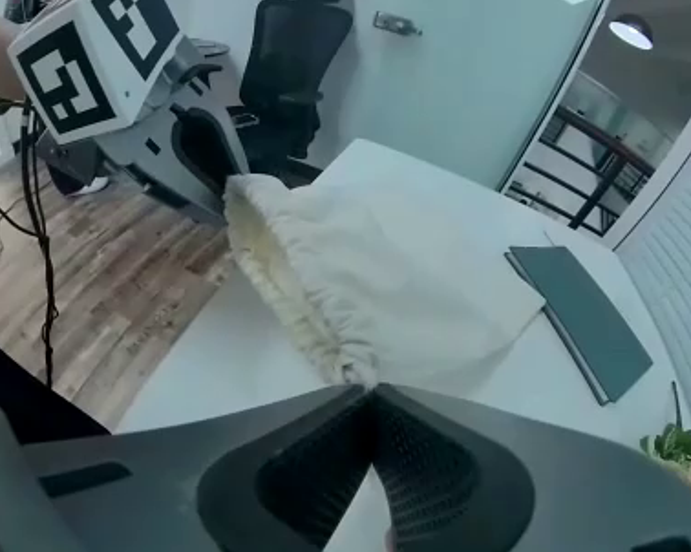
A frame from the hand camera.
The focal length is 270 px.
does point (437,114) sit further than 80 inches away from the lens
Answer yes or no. No
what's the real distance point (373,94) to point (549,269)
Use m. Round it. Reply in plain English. Measured in 3D, the distance from point (373,94) to point (549,269) is 1.30 meters.
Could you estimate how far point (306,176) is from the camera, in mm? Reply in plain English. Point (306,176) is at a depth of 1718 millimeters.
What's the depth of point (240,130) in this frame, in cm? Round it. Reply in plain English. The distance from the camera to point (240,130) is 112 centimeters.
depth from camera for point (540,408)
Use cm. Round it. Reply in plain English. From the lens, point (540,408) is about 20 centimeters away.
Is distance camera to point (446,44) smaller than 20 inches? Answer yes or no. No
